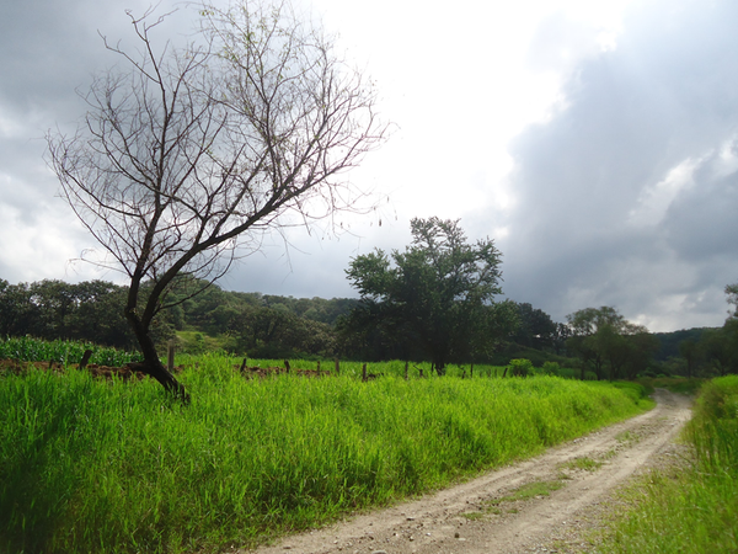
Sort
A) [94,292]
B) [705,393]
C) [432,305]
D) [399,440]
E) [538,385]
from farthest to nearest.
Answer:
[94,292], [432,305], [705,393], [538,385], [399,440]

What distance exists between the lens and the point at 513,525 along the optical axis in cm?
414

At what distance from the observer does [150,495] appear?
146 inches

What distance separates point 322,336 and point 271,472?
53524 millimetres

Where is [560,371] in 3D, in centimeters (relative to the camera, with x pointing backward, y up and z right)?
(-4541, -1115, 2267)

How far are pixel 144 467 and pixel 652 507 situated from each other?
198 inches

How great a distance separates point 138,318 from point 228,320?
4871cm

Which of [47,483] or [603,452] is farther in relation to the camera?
[603,452]

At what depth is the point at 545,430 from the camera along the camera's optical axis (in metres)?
8.79

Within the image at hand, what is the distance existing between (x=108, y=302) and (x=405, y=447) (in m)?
42.3

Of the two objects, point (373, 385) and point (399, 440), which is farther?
point (373, 385)

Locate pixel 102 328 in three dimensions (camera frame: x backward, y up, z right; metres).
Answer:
(-38.19, -5.09, -26.54)

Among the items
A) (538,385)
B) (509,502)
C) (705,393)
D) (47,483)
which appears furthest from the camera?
(705,393)

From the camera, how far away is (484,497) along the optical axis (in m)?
5.01

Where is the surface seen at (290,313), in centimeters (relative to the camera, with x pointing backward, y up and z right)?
(-5975, -566, -1218)

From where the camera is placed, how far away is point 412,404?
7.86 metres

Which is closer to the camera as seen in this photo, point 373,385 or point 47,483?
point 47,483

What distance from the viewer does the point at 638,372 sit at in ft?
222

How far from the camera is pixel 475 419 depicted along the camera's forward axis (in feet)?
25.1

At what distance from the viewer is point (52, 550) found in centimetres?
311

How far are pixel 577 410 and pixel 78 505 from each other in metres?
12.9

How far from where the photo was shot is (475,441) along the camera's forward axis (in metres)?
6.68

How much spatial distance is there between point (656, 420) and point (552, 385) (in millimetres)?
4454
